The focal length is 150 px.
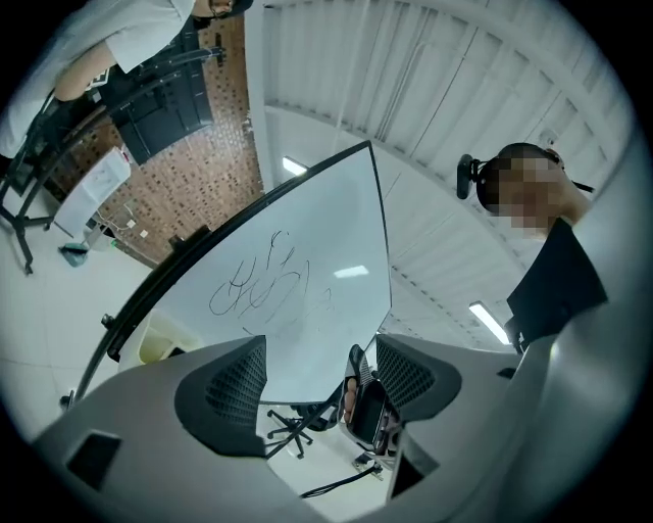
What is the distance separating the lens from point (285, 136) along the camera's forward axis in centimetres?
202.9

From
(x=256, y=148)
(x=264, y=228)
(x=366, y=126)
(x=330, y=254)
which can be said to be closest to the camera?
(x=264, y=228)

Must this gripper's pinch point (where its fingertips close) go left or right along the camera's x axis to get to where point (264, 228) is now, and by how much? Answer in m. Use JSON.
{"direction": "left", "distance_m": 0.126}

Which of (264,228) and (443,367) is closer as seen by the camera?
(443,367)

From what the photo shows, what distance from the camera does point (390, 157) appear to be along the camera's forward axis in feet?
4.325

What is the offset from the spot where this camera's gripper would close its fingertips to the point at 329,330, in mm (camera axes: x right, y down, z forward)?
(16, 232, 468)

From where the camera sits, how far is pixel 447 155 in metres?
1.058

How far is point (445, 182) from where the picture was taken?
124.4cm

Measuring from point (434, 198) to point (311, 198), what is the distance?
1.743 m

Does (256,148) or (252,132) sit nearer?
(252,132)

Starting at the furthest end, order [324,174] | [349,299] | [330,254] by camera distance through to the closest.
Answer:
[349,299] → [330,254] → [324,174]

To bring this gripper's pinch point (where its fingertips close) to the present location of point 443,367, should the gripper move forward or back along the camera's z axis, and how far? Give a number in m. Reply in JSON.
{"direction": "back", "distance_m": 0.066}

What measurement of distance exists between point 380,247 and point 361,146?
452 mm

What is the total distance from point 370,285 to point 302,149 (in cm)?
228.1

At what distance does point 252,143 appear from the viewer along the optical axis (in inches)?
78.13

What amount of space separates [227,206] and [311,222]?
9.209ft

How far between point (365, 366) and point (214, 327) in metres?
0.294

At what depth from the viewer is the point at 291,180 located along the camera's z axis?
0.313 m

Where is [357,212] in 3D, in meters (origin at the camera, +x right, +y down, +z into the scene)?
(0.121, -0.159, 0.517)

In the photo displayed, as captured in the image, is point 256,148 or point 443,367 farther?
point 256,148

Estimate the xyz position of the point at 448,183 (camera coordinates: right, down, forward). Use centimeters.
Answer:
(128.4, -77.1, 122.9)

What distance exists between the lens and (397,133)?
121.6 centimetres

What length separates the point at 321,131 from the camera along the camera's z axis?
154.1 centimetres

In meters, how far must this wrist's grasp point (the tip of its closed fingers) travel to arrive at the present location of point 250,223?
0.253

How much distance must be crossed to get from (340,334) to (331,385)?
460mm

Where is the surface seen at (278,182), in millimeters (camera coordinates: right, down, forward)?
(-991, -1686, 3138)

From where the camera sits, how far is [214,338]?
26.7 cm
